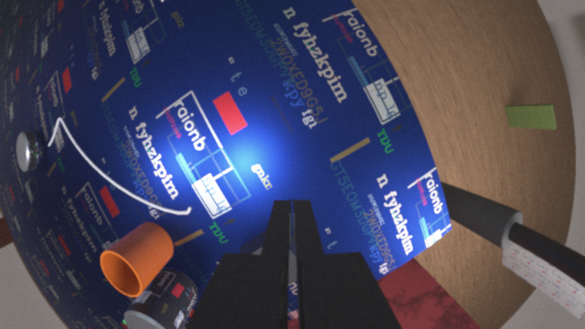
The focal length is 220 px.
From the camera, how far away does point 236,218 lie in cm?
26.0

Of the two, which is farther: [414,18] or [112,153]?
[414,18]

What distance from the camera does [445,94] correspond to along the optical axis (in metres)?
1.13

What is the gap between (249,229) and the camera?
0.863 ft

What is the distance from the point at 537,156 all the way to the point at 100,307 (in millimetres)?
3228

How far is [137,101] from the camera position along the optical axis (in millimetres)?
232

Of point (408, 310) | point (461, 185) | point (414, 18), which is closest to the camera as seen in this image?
point (408, 310)

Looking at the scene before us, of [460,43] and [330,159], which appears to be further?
[460,43]

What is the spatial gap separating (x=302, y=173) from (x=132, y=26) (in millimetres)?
330

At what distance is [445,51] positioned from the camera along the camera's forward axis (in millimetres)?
1082

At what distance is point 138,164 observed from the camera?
0.24 m

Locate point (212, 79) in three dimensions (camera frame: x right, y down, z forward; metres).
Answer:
(-0.095, -0.102, 0.234)

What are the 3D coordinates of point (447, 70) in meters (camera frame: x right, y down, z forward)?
(1.037, -0.627, 1.102)

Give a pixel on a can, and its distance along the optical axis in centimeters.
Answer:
(163, 302), 19.8 centimeters

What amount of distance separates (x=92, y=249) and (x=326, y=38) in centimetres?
52.1

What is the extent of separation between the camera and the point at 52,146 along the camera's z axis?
230 millimetres

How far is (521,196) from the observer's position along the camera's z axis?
129.3cm

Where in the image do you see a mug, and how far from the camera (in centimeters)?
[140,256], 19.1 centimeters

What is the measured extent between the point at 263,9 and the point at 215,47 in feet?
0.25
